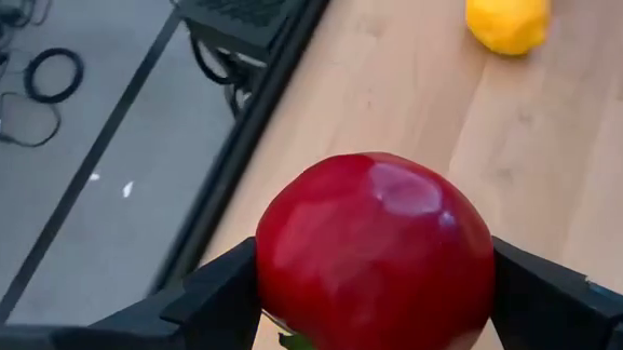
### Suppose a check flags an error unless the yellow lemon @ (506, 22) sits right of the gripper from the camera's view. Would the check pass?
yes

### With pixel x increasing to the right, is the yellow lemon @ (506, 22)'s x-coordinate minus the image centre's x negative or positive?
positive

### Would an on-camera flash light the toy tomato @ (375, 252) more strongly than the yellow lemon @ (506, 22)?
yes

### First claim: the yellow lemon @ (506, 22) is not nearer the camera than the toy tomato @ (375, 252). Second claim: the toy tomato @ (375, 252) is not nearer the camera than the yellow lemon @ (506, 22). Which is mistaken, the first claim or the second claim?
the second claim

